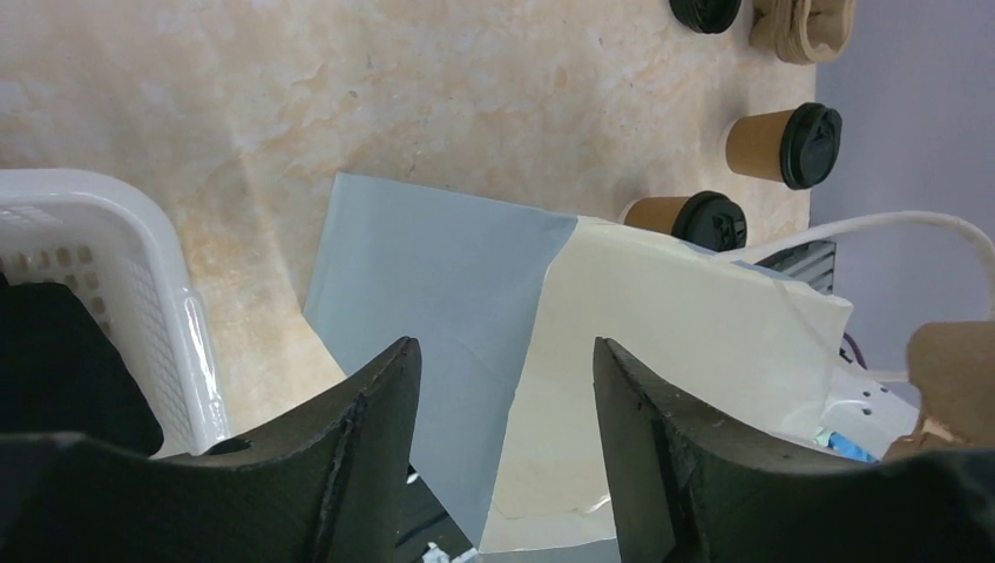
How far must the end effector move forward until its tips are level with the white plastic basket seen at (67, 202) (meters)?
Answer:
0.082 m.
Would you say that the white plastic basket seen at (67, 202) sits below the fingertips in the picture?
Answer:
No.
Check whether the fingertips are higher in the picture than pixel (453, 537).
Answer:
Yes.
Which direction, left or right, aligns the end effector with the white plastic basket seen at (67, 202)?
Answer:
Looks like left.
